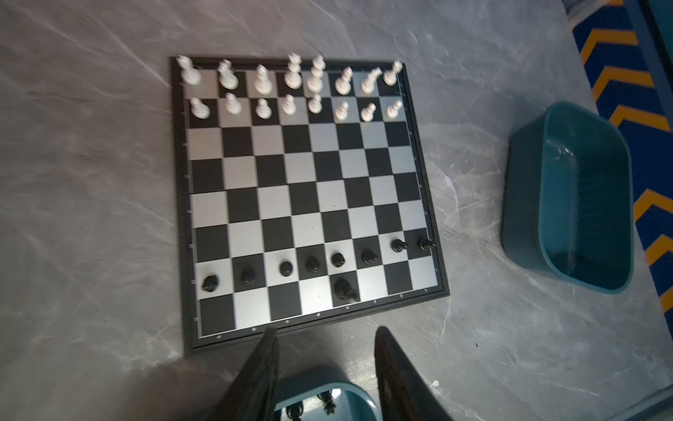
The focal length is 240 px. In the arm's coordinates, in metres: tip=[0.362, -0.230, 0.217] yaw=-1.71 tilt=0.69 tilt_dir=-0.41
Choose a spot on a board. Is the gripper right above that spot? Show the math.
Board: at (306, 174)
Where the gripper would land: (290, 287)
Offset right in the picture ≈ 0.017 m
Offset up in the picture ≈ 0.126 m
Picture right, in the arm's axes = (cos(yaw), sin(yaw)) = (cos(-1.71), sin(-1.71)) = (-0.139, -0.990)
Picture up, in the arm's axes = (-sin(yaw), cos(yaw)) = (0.990, -0.139)
Move = offset right * picture right + offset up * picture up = 0.017 * (-0.139, -0.990) + 0.126 * (0.990, -0.139) = (0.122, -0.034) m
Target = tip + move = (0.362, -0.230) + (0.122, -0.034) = (0.484, -0.264) m
Length of the move = sqrt(0.122^2 + (-0.034)^2) = 0.127 m
Lined up (within 0.02 m)? 0.127 >= 0.02, so no
